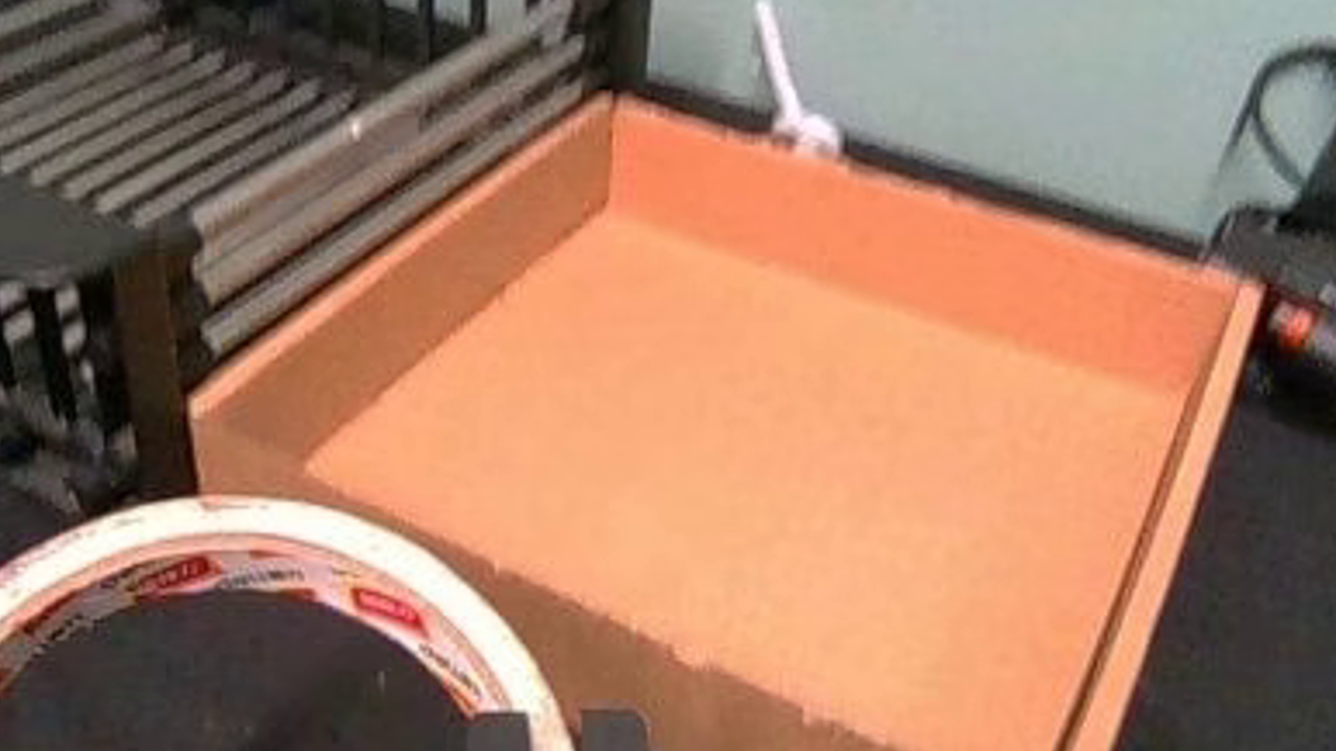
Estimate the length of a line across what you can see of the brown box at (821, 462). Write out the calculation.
Real size ≈ 20.2 cm
Endpoints: (396, 243), (1150, 631)
Size in pixels = sqrt((1150 - 396)^2 + (631 - 243)^2) = 848 px
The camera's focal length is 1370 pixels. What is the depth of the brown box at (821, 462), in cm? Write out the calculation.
Distance from the camera = focal length * real size / size in pixels = 1370 * 20.2 / 848 = 32.6 cm
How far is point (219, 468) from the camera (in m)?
0.312
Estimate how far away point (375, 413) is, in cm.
37.1
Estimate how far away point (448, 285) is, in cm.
38.7
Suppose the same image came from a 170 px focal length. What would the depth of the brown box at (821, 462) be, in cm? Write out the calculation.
Distance from the camera = focal length * real size / size in pixels = 170 * 20.2 / 848 = 4.0 cm
